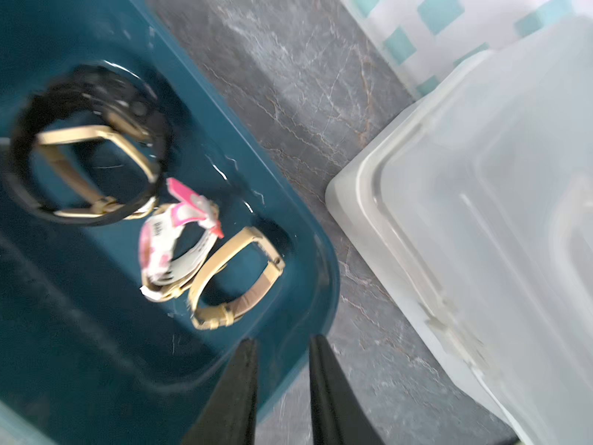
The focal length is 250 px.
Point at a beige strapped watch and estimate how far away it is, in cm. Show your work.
Location: (211, 317)
Edge pixels: (192, 321), (271, 243)
Apparent size = sqrt((271 - 192)^2 + (321 - 243)^2) = 111 px
Physical size: about 7.5 cm
Depth = focal length * physical size / apparent size = 250 * 7.5 / 111 = 16.9 cm
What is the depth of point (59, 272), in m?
0.163
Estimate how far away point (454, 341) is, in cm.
17.5
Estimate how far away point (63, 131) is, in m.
0.147
